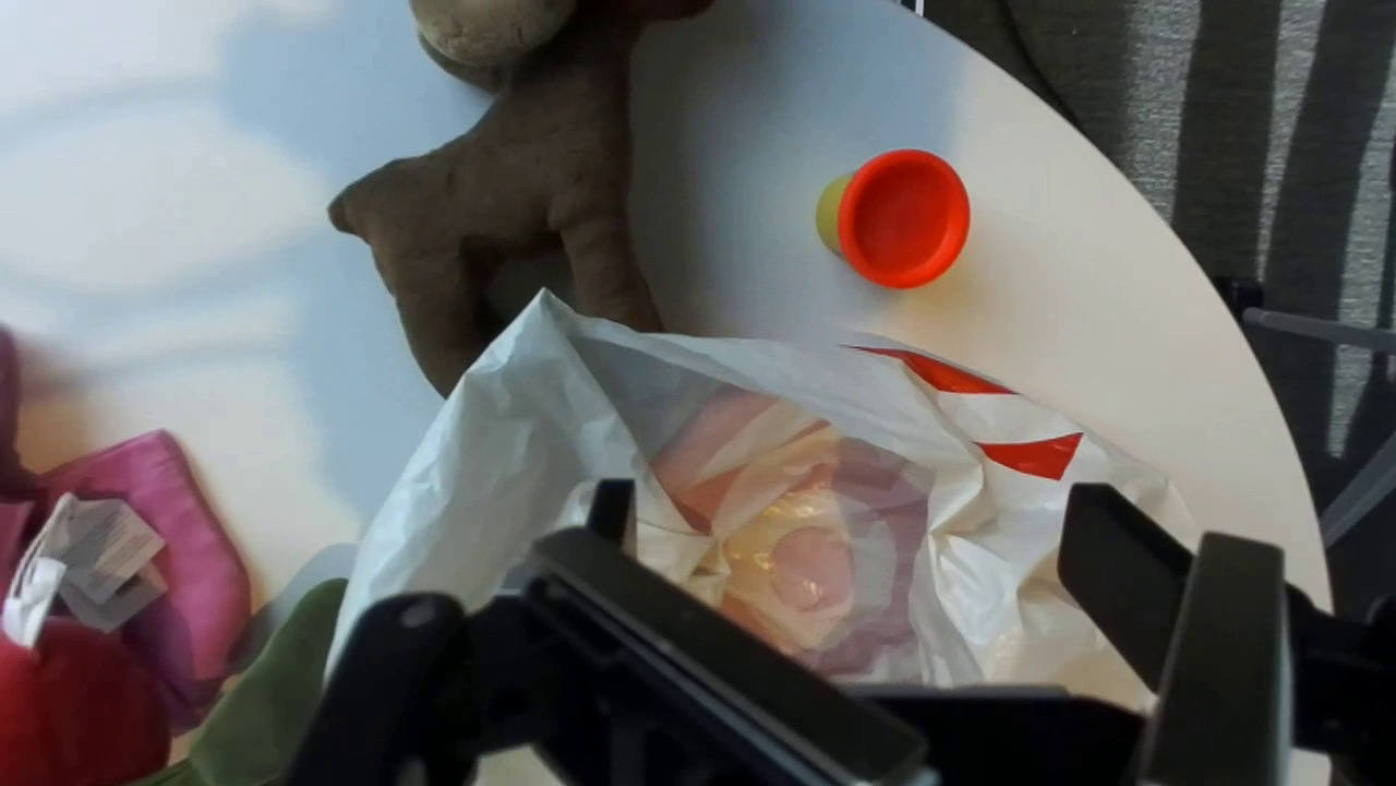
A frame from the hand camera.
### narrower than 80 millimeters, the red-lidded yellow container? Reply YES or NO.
YES

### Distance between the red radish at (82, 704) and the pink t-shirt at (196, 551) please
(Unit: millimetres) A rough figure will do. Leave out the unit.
82

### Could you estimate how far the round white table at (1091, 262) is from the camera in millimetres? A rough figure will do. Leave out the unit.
382

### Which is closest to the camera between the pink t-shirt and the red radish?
red radish

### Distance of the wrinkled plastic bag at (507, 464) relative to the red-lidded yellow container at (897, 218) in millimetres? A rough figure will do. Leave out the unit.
173

